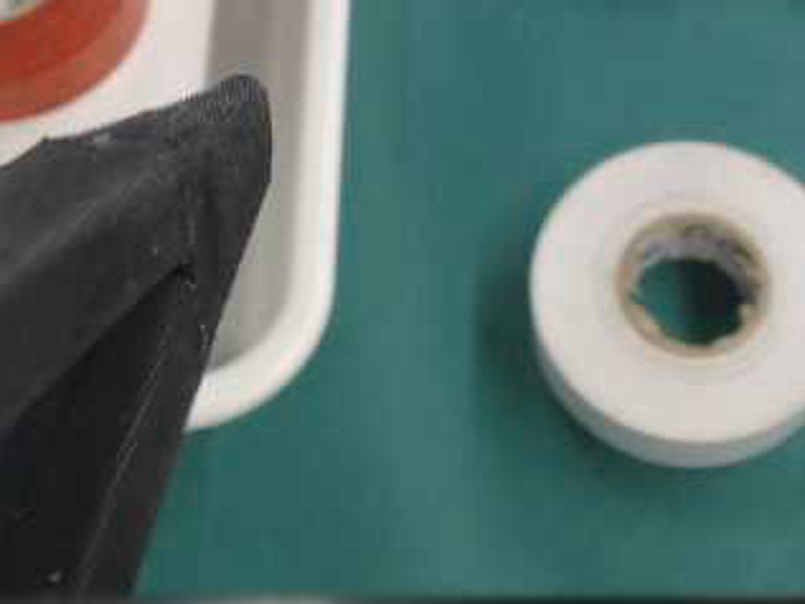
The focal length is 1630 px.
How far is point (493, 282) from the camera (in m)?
0.410
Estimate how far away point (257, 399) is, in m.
0.353
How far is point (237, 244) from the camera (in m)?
0.157
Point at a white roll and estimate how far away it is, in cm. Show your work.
Position in the image: (669, 402)
Endpoints: (693, 143), (693, 465)
Size in the image = 465 - 143 = 322 px
Real size ≈ 8.0 cm
Distance = focal length · real size / size in the image = 1630 · 8.0 / 322 = 40.5 cm
